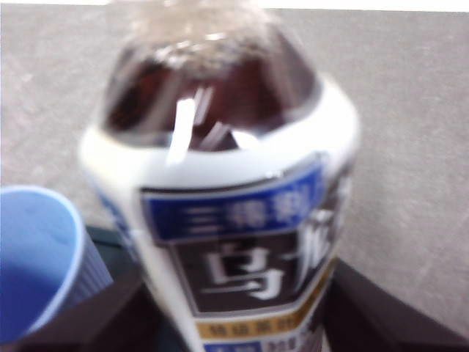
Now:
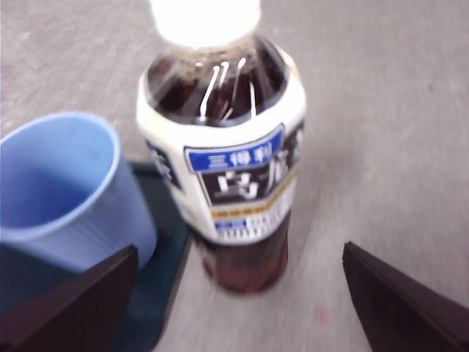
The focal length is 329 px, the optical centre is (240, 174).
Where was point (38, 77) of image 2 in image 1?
[32, 122]
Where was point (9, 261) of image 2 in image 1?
out of view
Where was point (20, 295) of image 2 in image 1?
out of view
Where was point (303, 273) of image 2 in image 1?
out of view
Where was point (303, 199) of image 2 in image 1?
hidden
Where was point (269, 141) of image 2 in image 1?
moved
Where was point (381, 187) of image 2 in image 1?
[442, 288]
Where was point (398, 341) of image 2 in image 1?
on the gripper
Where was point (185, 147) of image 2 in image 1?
moved
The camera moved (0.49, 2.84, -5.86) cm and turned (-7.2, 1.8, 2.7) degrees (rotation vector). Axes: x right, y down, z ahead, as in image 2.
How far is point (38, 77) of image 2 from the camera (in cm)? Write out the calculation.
Match in image 1: (32, 122)
Lens distortion: small
With the camera's turn undone = (32, 122) rotated by (7.2, -1.8, -2.7) degrees = (8, 88)
Parallax in x = 8 − 38 = -30 px
Pixels from centre = 8 − 240 = -232 px
Depth = (focal length × move right − pixels from centre × move ahead) ÷ parallax = (329 × 0.49 − (-232) × (-5.86)) ÷ (-30) = (161.21 − 1359.52) ÷ (-30) = -1198.31 ÷ (-30) = 39.9 cm
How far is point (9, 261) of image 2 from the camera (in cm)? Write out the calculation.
Match in image 1: out of view, so can't triangulate
Depth by eye ≈ 26.3 cm
